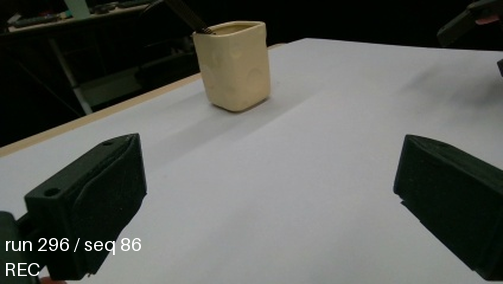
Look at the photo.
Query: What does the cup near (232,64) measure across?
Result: Close to 10.0 cm.
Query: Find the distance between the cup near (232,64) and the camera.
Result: It's roughly 33.8 cm from the lens.
